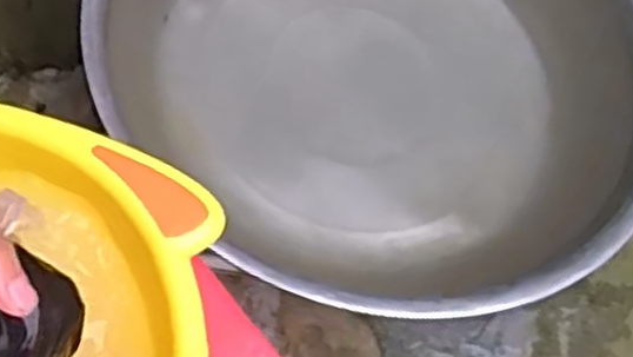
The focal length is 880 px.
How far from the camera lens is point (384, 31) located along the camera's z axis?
3.773ft

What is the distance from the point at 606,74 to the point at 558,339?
12.37 inches

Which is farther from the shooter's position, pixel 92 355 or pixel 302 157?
pixel 302 157

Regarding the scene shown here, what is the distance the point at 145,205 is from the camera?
1.467 ft

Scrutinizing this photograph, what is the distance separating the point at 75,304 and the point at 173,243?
0.223 feet

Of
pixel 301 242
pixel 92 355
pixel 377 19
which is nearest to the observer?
pixel 92 355

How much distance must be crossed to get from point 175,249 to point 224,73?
26.02 inches

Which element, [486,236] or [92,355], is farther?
[486,236]

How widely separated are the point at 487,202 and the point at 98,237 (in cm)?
67.7

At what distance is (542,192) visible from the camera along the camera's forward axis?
1.083 metres

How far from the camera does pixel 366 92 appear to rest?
1.120 metres

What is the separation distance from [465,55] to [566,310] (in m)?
0.327

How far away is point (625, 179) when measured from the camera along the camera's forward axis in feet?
3.413

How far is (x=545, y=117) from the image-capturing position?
112.9 cm

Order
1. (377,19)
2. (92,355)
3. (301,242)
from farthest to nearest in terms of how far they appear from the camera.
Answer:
(377,19) → (301,242) → (92,355)

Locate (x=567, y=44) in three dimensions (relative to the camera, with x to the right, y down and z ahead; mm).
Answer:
(305, -167, 1133)

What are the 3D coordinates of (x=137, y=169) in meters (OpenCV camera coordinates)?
(-0.094, -0.004, 0.454)

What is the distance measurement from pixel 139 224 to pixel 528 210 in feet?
2.332

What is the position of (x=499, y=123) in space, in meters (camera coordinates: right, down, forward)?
(0.219, -0.069, 1.119)

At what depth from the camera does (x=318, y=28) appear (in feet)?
3.731

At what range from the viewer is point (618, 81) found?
3.543 feet

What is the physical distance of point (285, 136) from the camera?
3.505 feet
